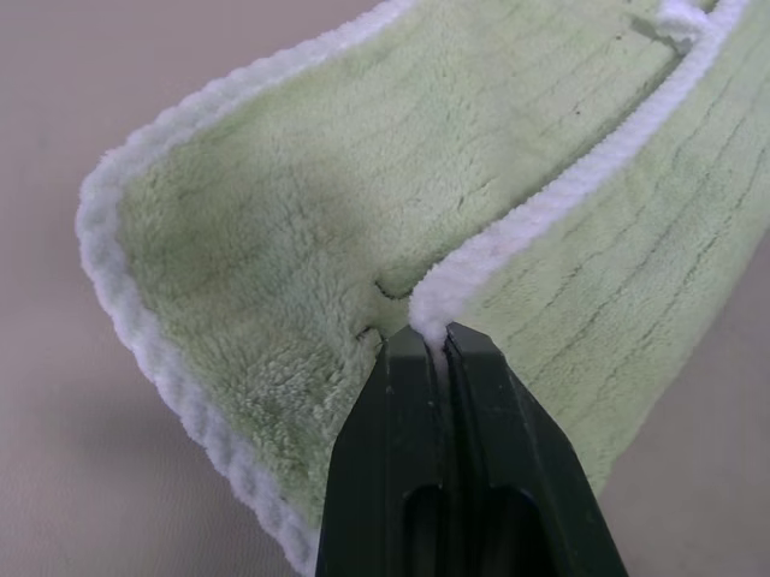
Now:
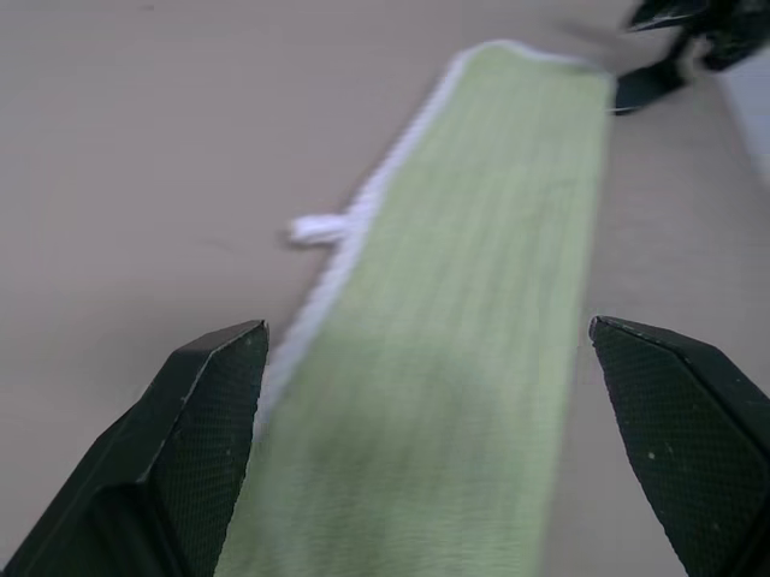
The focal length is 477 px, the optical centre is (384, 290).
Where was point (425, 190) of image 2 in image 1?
out of view
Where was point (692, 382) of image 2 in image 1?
on the gripper
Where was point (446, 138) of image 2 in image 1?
out of view
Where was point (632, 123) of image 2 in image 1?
out of view
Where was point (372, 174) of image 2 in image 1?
out of view
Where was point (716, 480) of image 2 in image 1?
on the gripper
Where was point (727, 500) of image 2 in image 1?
on the gripper
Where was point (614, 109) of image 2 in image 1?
out of view
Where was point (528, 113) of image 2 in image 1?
out of view
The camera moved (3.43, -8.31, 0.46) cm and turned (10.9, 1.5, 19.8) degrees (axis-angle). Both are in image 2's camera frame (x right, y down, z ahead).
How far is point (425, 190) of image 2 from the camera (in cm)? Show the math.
Match in image 1: out of view, so can't triangulate
Estimated depth ≈ 24.2 cm
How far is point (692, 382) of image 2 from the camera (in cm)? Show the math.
Match in image 1: it moves with the camera, so can't triangulate
Estimated depth ≈ 6.9 cm
